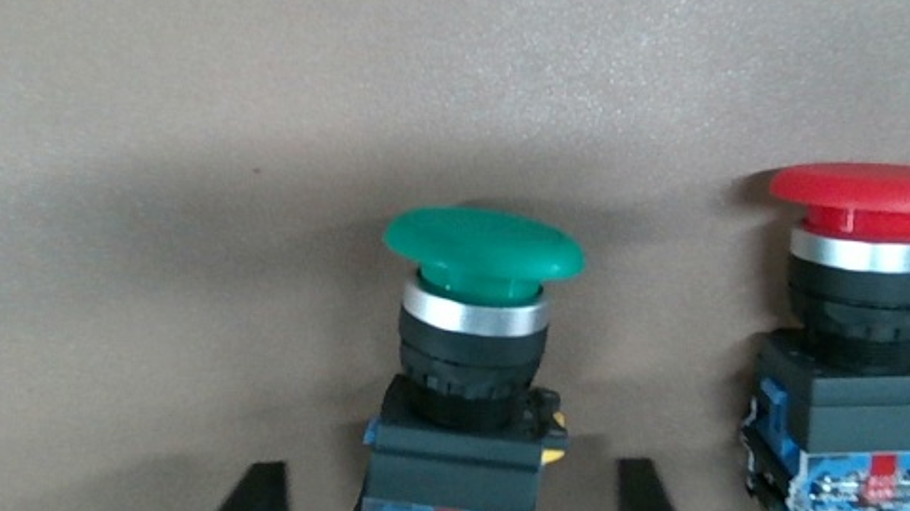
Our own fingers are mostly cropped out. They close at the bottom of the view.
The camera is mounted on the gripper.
lateral move to align with the green-capped button: right by 7 millimetres
end-effector offset to the red-capped: right by 76 millimetres / up by 66 millimetres / back by 27 millimetres
camera-to-green-capped button distance: 133 millimetres
